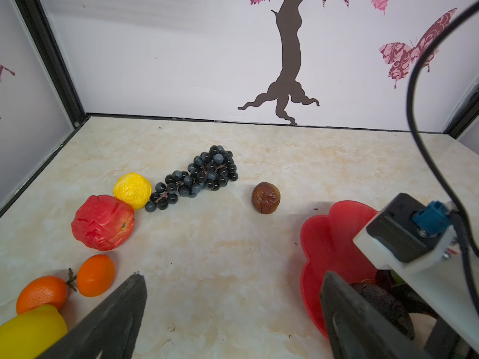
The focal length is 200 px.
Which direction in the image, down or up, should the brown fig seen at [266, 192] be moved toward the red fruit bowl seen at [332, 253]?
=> down
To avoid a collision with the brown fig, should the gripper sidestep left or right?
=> left
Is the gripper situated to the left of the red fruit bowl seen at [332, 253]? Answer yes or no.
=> yes
